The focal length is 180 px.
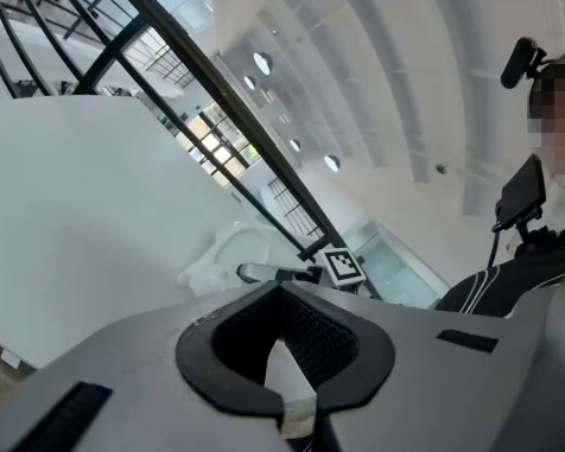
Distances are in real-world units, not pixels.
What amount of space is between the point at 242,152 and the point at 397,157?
5.72m

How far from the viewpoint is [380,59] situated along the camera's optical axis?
222.4 centimetres

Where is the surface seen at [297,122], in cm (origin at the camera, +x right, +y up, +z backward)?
(60.9, 396.6, -618.4)

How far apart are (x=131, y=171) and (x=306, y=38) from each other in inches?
203.97

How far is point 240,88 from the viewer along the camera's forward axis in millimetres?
5588

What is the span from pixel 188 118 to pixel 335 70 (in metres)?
5.47

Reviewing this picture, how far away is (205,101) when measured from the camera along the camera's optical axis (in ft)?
17.55

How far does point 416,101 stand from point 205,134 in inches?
266.83

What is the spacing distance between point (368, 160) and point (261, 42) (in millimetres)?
5099

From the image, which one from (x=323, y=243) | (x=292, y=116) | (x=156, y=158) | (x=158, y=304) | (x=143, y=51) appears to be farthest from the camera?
(x=292, y=116)

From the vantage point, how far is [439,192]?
366.0 cm

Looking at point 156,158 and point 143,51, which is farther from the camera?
point 143,51

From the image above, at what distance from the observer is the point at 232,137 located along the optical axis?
6487 mm

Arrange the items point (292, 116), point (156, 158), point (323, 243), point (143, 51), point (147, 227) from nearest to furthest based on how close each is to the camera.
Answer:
point (147, 227) → point (156, 158) → point (323, 243) → point (143, 51) → point (292, 116)

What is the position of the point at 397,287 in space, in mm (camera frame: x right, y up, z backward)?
(3323, -1895, -4790)

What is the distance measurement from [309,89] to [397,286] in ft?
21.18

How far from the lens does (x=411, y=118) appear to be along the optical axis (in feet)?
9.41

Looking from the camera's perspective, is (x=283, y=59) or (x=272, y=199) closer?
(x=283, y=59)

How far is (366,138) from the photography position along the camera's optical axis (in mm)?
4446

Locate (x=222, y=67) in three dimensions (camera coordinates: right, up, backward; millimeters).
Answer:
(-2252, 5900, -4908)

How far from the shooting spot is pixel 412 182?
4258 mm

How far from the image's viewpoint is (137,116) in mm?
329

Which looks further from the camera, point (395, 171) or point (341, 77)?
point (395, 171)
